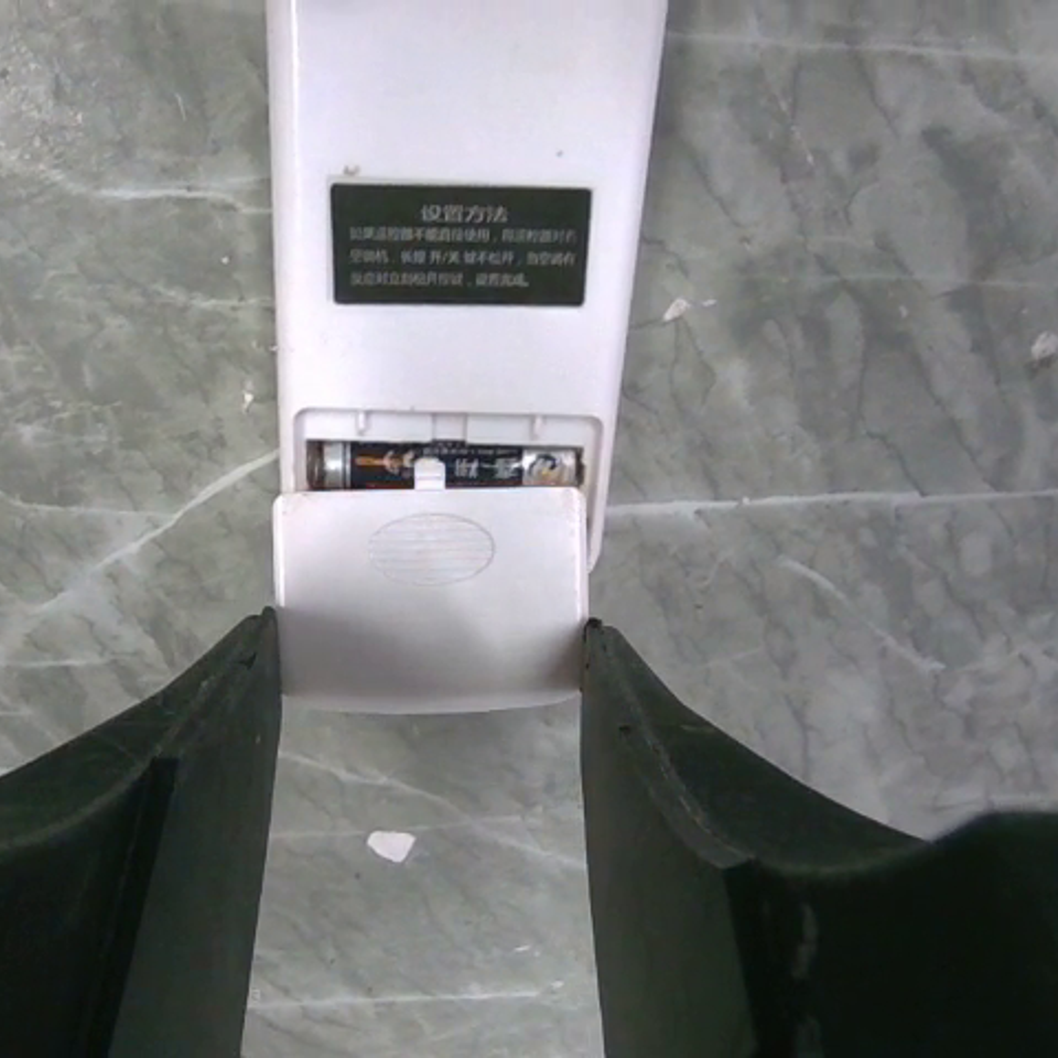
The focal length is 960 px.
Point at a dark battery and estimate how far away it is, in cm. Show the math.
Position in the image: (347, 463)
Edges: (307, 465), (580, 465)
Size in the image = 580 - 307 = 273 px
Real size ≈ 4.3 cm
Distance from the camera = focal length × real size / size in the image = 960 × 4.3 / 273 = 15.1 cm
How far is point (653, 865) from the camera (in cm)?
8.0
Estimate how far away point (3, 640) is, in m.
0.180
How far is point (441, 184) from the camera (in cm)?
13.4
